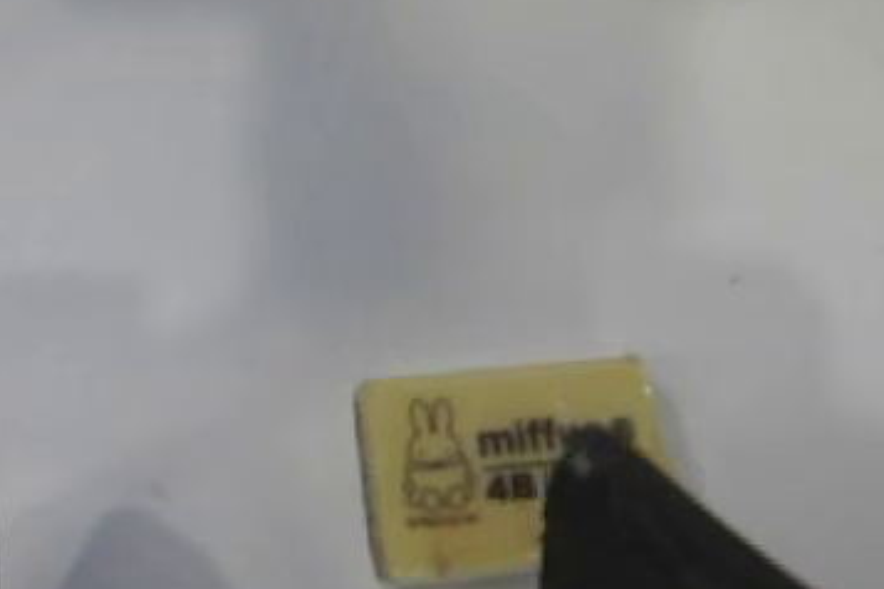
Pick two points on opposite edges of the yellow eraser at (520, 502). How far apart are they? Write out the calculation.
Physical size ≈ 2.2 cm
Edges: (507, 368), (528, 575)
Size in pixels = sqrt((528 - 507)^2 + (575 - 368)^2) = 208 px
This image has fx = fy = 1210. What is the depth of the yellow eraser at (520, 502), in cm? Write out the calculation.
Distance from the camera = focal length * physical size / size in pixels = 1210 * 2.2 / 208 = 12.8 cm
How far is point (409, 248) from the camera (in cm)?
15.0
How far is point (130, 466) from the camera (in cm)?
14.0
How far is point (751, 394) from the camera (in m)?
0.15
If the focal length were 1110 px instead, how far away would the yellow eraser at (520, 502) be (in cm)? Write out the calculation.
Distance from the camera = focal length * physical size / size in pixels = 1110 * 2.2 / 208 = 11.7 cm
